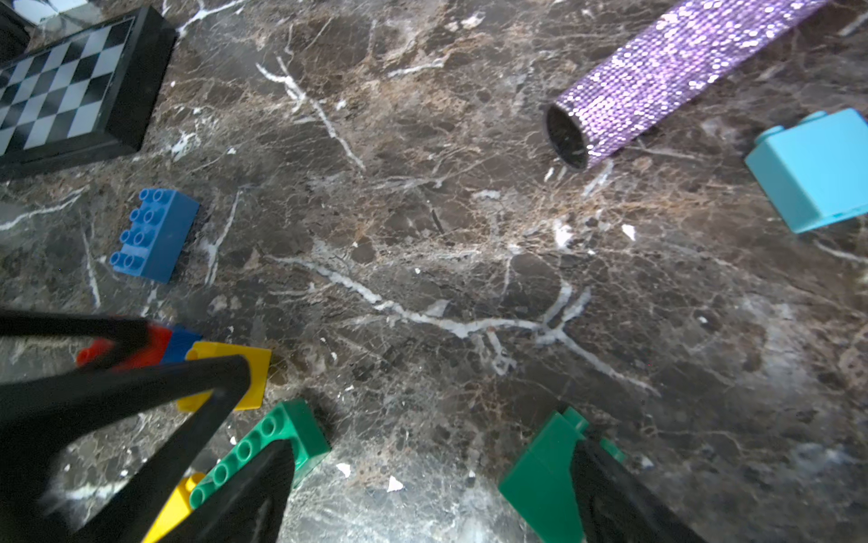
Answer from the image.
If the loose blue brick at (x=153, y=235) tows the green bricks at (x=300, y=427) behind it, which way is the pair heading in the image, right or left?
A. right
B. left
B

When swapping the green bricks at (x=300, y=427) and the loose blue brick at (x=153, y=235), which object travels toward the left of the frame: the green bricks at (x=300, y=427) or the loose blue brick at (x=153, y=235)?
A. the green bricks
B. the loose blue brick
A

